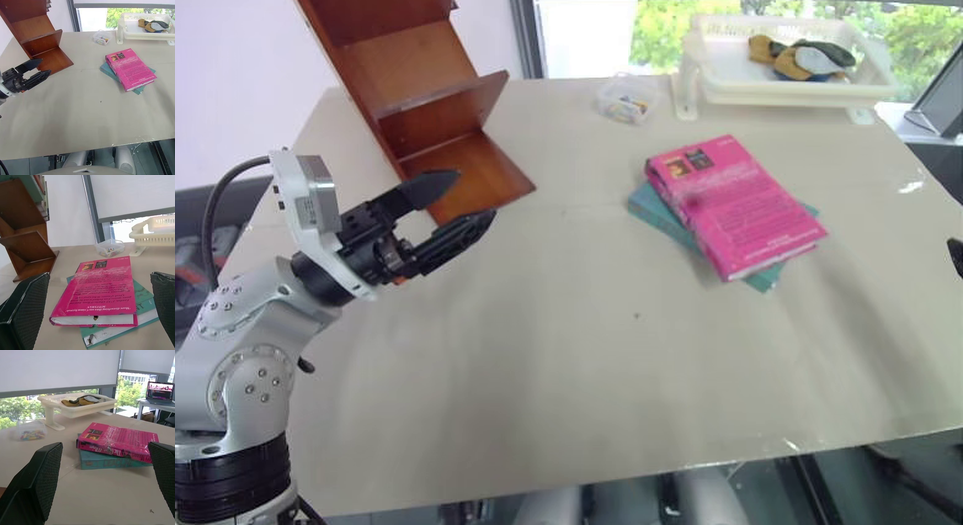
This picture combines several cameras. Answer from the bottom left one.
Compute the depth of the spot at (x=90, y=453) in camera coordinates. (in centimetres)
It's 39.0 cm away.
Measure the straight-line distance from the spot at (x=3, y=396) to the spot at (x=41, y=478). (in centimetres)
~77.8 cm
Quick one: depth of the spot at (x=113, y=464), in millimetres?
Somewhere near 384 mm.
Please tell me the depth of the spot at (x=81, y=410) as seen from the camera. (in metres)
I'd estimate 0.590 m.
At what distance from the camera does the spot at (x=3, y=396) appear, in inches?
27.7 in or so.
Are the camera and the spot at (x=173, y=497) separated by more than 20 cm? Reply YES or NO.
NO.
